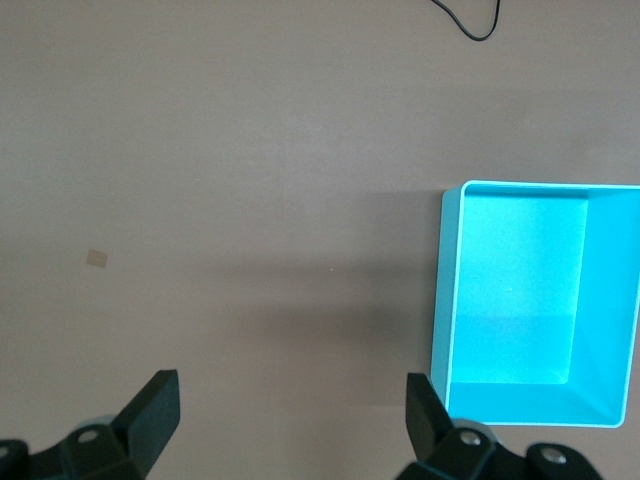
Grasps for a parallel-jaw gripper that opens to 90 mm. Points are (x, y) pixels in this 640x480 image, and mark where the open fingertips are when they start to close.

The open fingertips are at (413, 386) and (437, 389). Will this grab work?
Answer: No

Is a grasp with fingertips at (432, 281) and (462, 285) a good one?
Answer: Yes

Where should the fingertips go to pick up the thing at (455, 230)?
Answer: [[430, 288], [465, 278]]

